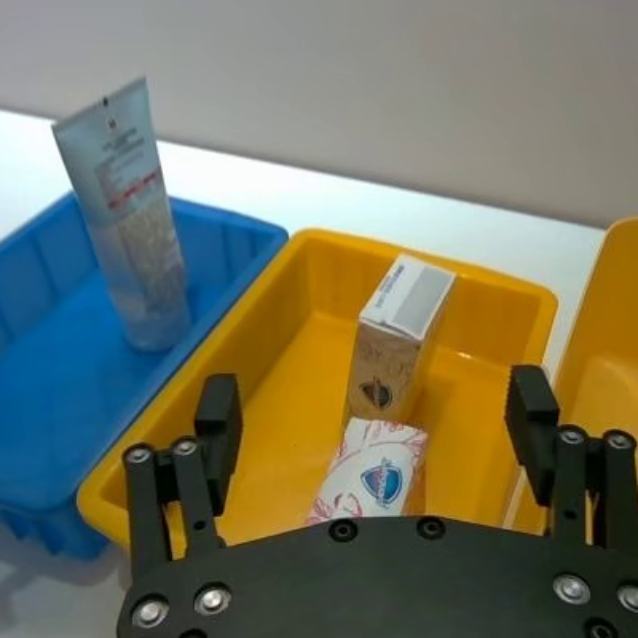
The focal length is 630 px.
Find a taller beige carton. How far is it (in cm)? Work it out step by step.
Position in the image: (386, 335)
Edge pixels: (358, 324), (420, 350)
Span in pixels = √((420 − 358)² + (350 − 324)²) = 67 px
Actual span ≈ 3.4 cm
Depth = focal length × actual span / span in pixels = 630 × 3.4 / 67 = 32.0 cm
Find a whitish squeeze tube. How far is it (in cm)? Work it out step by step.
Position in the image: (131, 217)
Edge pixels: (86, 228), (169, 211)
Span in pixels = √((169 − 86)² + (228 − 211)²) = 85 px
Actual span ≈ 4.7 cm
Depth = focal length × actual span / span in pixels = 630 × 4.7 / 85 = 34.8 cm
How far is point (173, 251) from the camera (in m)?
0.388
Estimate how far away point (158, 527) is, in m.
0.136
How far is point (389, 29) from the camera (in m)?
0.511
